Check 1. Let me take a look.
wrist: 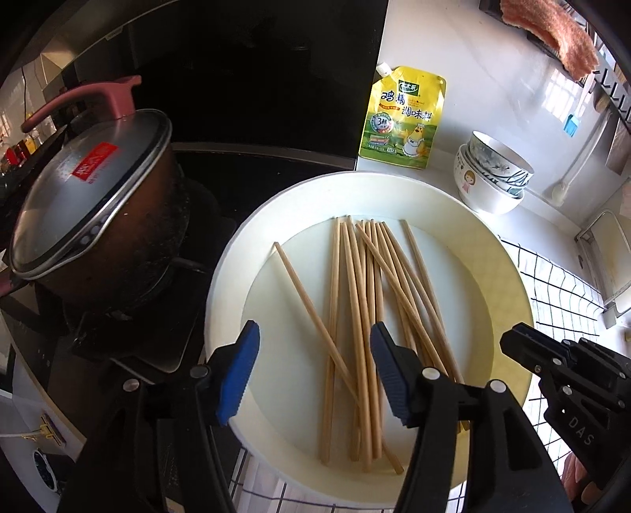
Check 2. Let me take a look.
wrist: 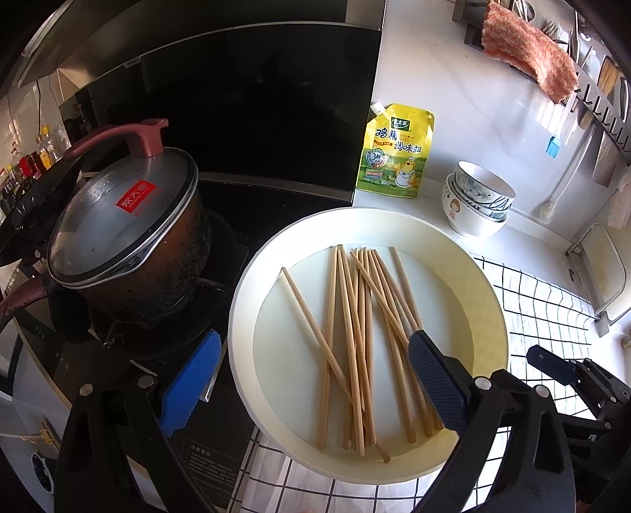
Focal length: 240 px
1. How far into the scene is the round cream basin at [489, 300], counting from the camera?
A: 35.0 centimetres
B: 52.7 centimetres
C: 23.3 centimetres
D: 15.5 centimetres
C
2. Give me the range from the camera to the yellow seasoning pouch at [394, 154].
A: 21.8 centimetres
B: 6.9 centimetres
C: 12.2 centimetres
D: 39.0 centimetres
D
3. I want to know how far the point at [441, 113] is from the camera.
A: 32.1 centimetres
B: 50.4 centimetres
A
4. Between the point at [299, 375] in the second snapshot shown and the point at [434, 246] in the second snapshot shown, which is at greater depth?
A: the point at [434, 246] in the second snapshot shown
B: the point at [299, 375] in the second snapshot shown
A
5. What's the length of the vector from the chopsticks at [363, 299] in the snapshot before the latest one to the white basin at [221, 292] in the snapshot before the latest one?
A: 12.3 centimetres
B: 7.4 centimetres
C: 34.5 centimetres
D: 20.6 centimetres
A
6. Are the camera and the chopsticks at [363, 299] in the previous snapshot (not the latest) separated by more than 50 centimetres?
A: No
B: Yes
A
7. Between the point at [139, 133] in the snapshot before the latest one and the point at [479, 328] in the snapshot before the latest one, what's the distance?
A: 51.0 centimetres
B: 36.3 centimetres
B
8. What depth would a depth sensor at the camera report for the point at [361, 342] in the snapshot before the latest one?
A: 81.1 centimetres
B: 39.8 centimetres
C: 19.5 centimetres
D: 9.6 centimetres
C
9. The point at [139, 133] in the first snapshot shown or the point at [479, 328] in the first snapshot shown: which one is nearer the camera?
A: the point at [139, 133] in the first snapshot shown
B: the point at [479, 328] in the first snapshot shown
A
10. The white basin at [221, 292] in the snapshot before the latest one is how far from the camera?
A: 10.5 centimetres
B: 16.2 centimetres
B
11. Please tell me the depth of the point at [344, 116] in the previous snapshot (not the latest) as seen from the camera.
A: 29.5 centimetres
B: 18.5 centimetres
A
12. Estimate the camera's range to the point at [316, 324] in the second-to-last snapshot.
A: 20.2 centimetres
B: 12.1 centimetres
A
